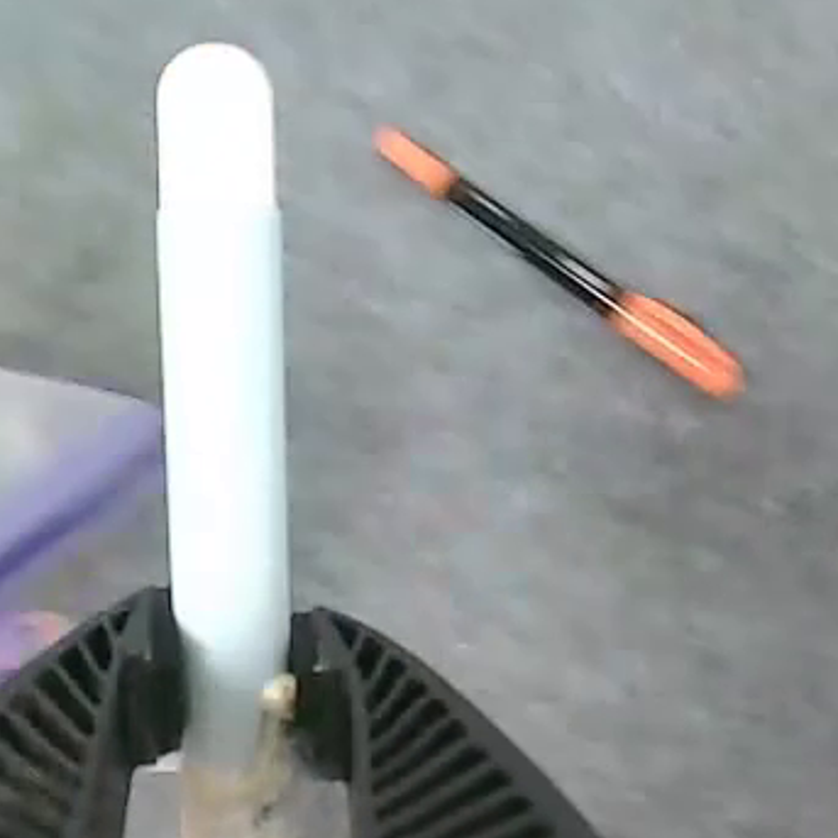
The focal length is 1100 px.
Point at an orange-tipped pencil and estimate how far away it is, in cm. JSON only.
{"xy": [550, 260], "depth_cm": 35.9}
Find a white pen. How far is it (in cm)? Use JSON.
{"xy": [221, 357], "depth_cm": 12.0}
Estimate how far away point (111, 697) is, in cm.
11.2
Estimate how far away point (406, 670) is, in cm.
11.9
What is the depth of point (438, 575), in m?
0.339
